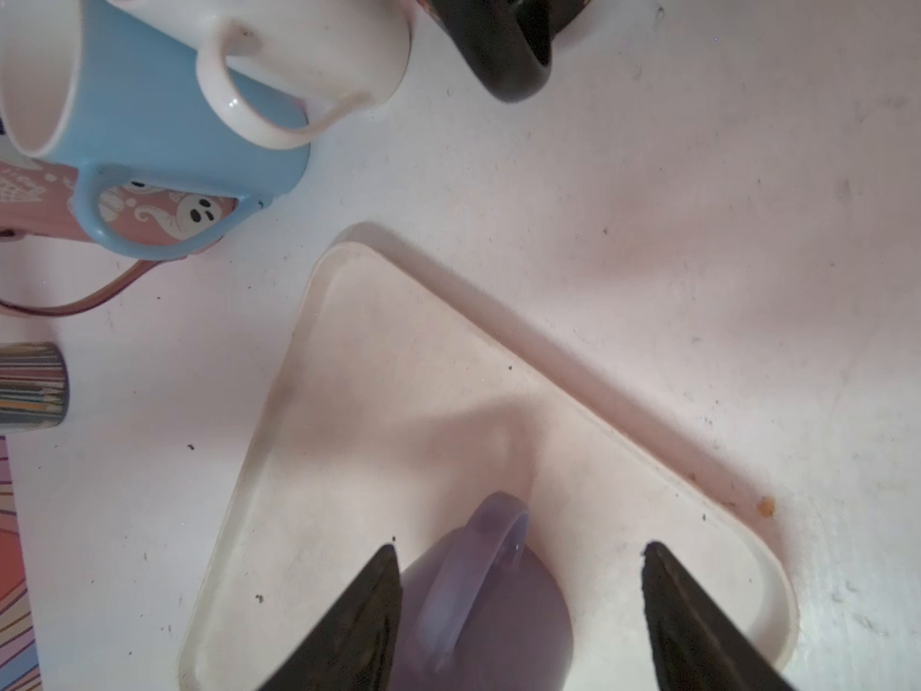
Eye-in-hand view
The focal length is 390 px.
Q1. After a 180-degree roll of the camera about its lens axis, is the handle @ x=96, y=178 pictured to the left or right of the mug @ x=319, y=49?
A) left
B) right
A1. B

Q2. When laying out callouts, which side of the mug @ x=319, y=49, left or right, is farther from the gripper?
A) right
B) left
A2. B

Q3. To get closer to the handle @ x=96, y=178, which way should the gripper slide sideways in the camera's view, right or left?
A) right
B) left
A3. B

